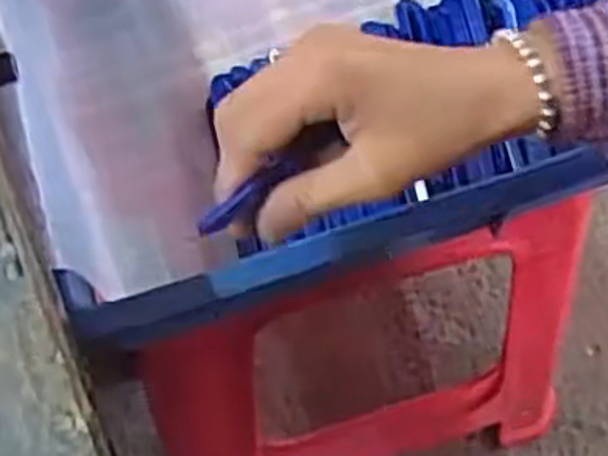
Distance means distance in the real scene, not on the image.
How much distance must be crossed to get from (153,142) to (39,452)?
0.244m

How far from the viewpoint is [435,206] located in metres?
0.458

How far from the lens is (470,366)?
0.975 metres

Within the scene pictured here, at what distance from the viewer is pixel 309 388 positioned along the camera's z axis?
98.4cm

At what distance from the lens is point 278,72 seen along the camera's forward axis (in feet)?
1.231

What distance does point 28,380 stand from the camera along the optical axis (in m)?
0.343

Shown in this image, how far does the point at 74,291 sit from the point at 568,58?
228 millimetres

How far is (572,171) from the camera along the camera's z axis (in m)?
0.474

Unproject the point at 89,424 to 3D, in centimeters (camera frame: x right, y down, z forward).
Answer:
(-6.8, 6.3, 34.0)

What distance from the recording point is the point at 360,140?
371 mm

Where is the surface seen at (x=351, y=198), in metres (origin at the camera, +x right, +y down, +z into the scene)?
(0.018, -0.011, 0.377)

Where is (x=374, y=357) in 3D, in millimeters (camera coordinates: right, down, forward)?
(72, 127, 1000)

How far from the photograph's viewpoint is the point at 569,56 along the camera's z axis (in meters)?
0.370

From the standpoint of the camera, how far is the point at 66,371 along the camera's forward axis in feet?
1.131
